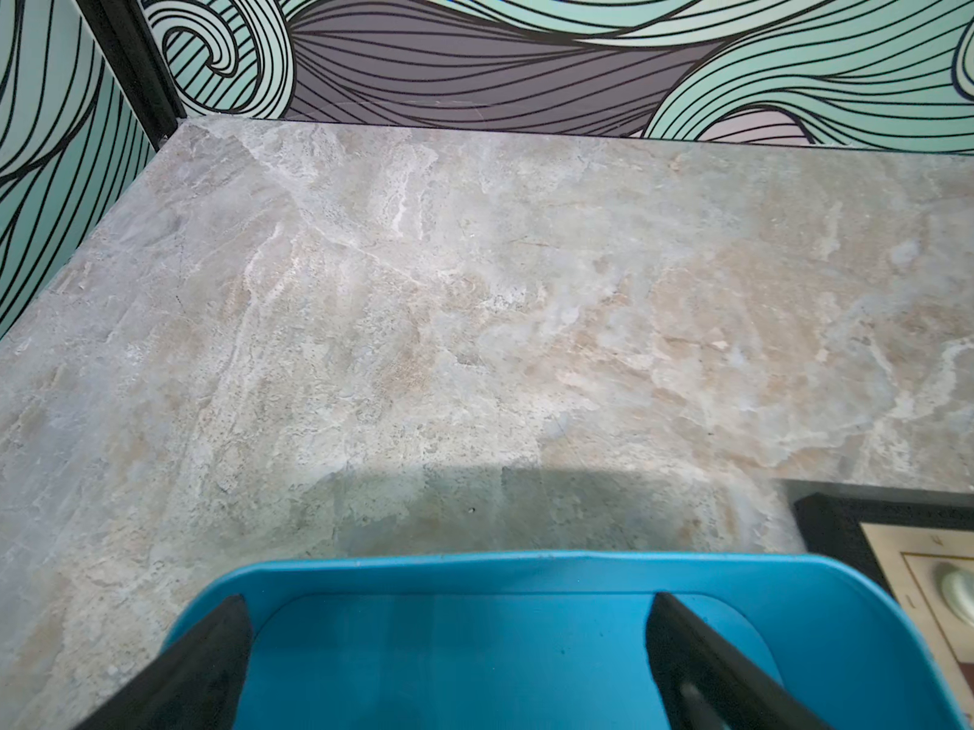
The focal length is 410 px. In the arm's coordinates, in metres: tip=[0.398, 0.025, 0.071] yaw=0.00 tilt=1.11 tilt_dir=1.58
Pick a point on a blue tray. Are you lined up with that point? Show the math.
Blue tray: at (498, 640)
Spot straight below the gripper: (444, 645)
Offset right in the image ≈ 0.019 m
Offset up in the image ≈ 0.001 m
Image right, in the arm's axes = (cos(yaw), sin(yaw)) = (cos(0.00), sin(0.00)) = (1.000, 0.000)
Image up, in the arm's axes = (-sin(yaw), cos(yaw)) = (0.000, 1.000)
Move = offset right × image right + offset up × image up = 0.019 × (1.000, 0.000) + 0.001 × (0.000, 1.000) = (0.019, 0.001) m
Target = tip + move = (0.398, 0.025) + (0.019, 0.001) = (0.417, 0.026) m
Length of the move = √(0.019² + 0.001²) = 0.019 m
Lined up (within 0.02 m)? 0.019 < 0.02, so yes
